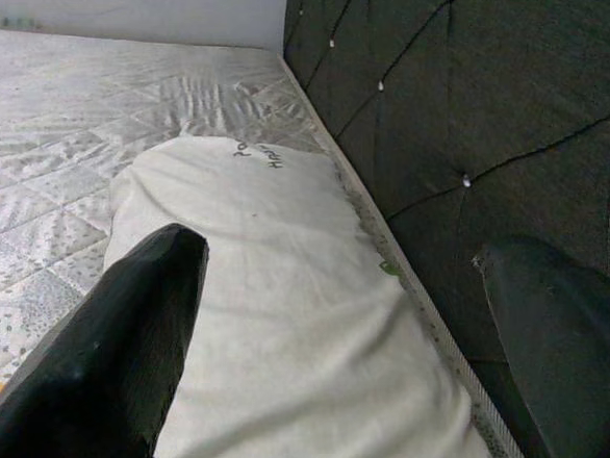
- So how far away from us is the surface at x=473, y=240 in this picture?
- 54.8 centimetres
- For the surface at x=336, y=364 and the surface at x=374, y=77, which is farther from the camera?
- The surface at x=374, y=77
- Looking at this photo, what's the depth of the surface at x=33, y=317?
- 51.3 centimetres
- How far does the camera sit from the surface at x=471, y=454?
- 31.6 centimetres
